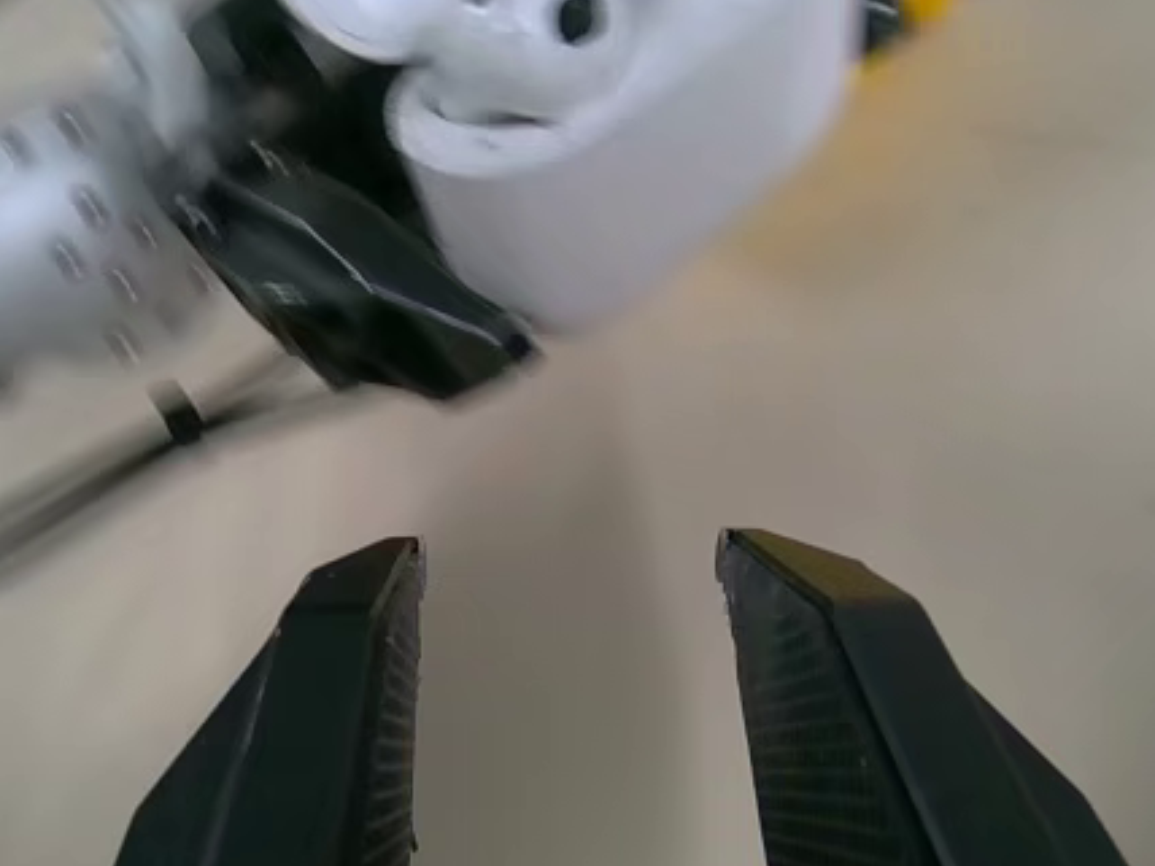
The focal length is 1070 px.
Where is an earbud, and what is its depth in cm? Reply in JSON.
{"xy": [535, 41], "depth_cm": 9.5}
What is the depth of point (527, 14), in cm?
9.5
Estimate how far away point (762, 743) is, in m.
0.089
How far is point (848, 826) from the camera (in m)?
0.067
